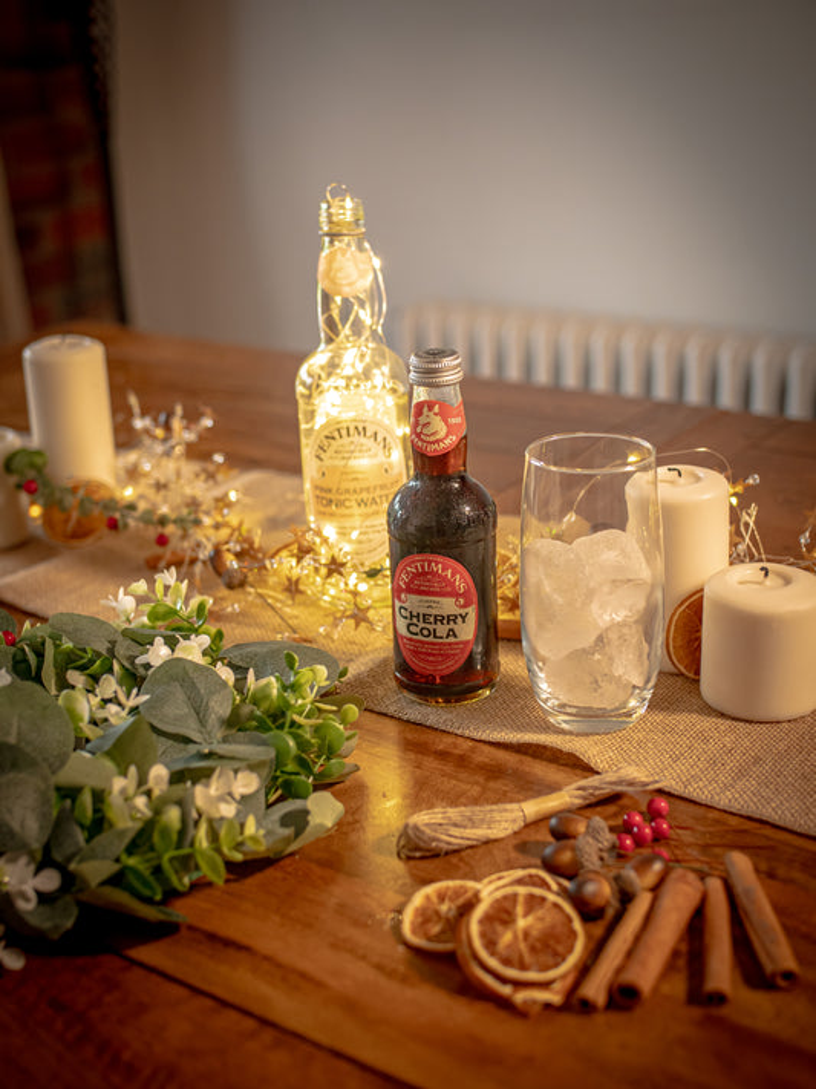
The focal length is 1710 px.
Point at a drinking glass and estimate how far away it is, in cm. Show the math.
Location: (591, 579)
Opposite edges: (585, 432), (594, 732)
Apparent size = √((594 - 585)² + (732 - 432)²) = 300 px
Actual size ≈ 16.0 cm
Depth = focal length × actual size / apparent size = 1710 × 16.0 / 300 = 91.2 cm
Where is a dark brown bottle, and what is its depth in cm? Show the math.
Location: (443, 550)
Opposite edges: (434, 348), (449, 700)
Apparent size = √((449 - 434)² + (700 - 348)²) = 352 px
Actual size ≈ 19.4 cm
Depth = focal length × actual size / apparent size = 1710 × 19.4 / 352 = 94.2 cm
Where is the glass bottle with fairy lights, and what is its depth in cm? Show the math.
Location: (351, 392)
Opposite edges: (345, 187), (357, 567)
Apparent size = √((357 - 345)² + (567 - 187)²) = 380 px
Actual size ≈ 24.3 cm
Depth = focal length × actual size / apparent size = 1710 × 24.3 / 380 = 109.3 cm
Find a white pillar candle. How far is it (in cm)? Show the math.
Location: (691, 530)
Opposite edges: (674, 671), (697, 466)
Apparent size = √((697 - 674)² + (671 - 466)²) = 206 px
Actual size ≈ 11.8 cm
Depth = focal length × actual size / apparent size = 1710 × 11.8 / 206 = 98.0 cm
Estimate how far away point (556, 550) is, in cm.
90.9
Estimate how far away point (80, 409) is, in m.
1.284
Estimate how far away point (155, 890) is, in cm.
79.5
